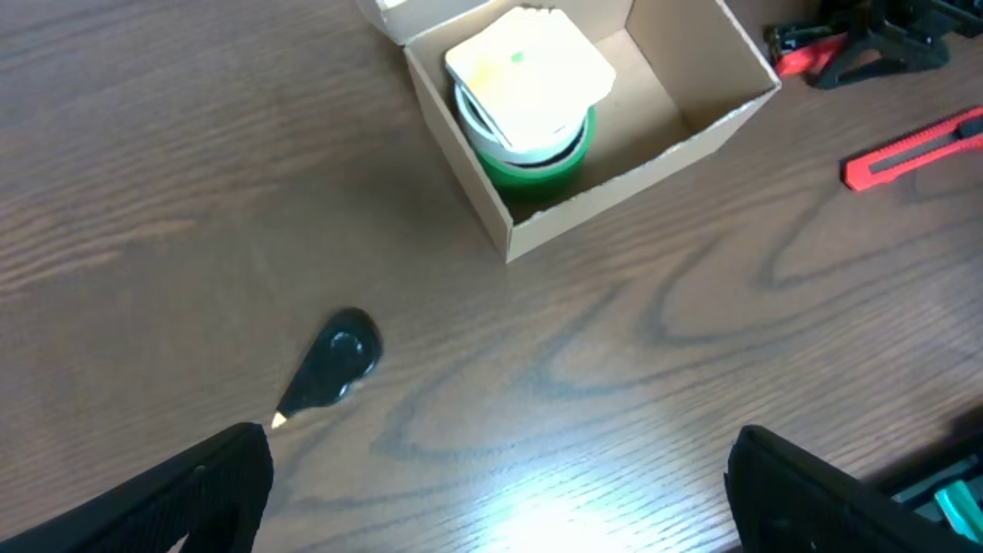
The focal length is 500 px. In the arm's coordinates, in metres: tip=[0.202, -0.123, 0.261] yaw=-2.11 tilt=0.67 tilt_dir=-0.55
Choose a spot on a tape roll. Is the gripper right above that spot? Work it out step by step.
Tape roll: pixel (483, 139)
Going straight down, the gripper lands at: (487, 402)
Offset right in the picture ≈ -0.006 m
Offset up in the picture ≈ 0.163 m
Picture right, in the arm's axes = (cos(yaw), sin(yaw)) = (cos(-2.11), sin(-2.11)) = (-0.513, -0.858)
Picture up, in the arm's axes = (-sin(yaw), cos(yaw)) = (0.858, -0.513)
Move = offset right · picture right + offset up · picture up = -0.006 · (-0.513, -0.858) + 0.163 · (0.858, -0.513) = (0.143, -0.078) m
Goal = tip + move = (0.202, -0.123) + (0.143, -0.078) = (0.345, -0.201) m
Distance to move = √(0.143² + (-0.078)²) = 0.163 m
Lined up (within 0.02 m)? 0.163 ≥ 0.02, so no
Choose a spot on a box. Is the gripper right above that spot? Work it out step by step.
Box: pixel (695, 83)
Going straight down, the gripper lands at: (487, 402)
Offset right in the picture ≈ 0.151 m
Offset up in the picture ≈ 0.233 m
Picture right, in the arm's axes = (cos(yaw), sin(yaw)) = (cos(-2.11), sin(-2.11)) = (-0.513, -0.858)
Picture up, in the arm's axes = (-sin(yaw), cos(yaw)) = (0.858, -0.513)
Move = offset right · picture right + offset up · picture up = 0.151 · (-0.513, -0.858) + 0.233 · (0.858, -0.513) = (0.122, -0.249) m
Goal = tip + move = (0.202, -0.123) + (0.122, -0.249) = (0.324, -0.372) m
Distance to move = √(0.122² + (-0.249)²) = 0.277 m
Lined up (within 0.02 m)? 0.277 ≥ 0.02, so no
